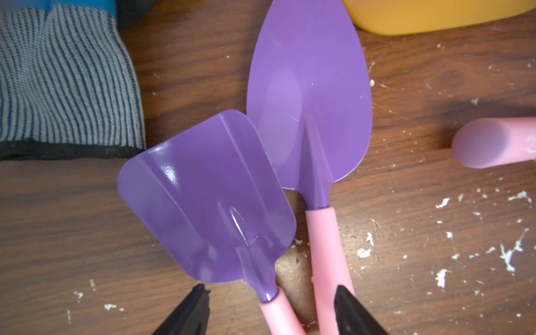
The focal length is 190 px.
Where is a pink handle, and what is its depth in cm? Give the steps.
Pixel: (330, 265)
Endpoints: (312, 273), (348, 269)
Size in pixels = √((348 - 312)² + (273 - 269)²) = 36 px
Actual size ≈ 2.0 cm
Depth = focal length × actual size / size in pixels = 190 × 2.0 / 36 = 10.6 cm
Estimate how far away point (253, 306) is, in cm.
12.8
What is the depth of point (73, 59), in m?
0.081
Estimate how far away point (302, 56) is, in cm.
9.7
